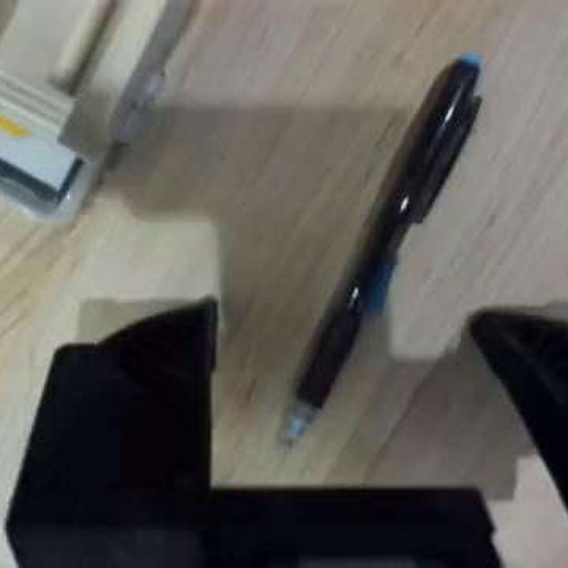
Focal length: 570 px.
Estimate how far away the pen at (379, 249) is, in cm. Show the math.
Real span: about 14.7 cm
Endpoints: (285, 437), (476, 56)
Apparent span = sqrt((476 - 285)^2 + (437 - 56)^2) = 426 px
Distance = focal length * real span / apparent span = 570 * 14.7 / 426 = 19.7 cm
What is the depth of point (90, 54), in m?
0.15
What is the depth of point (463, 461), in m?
0.21
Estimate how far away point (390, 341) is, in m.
0.21
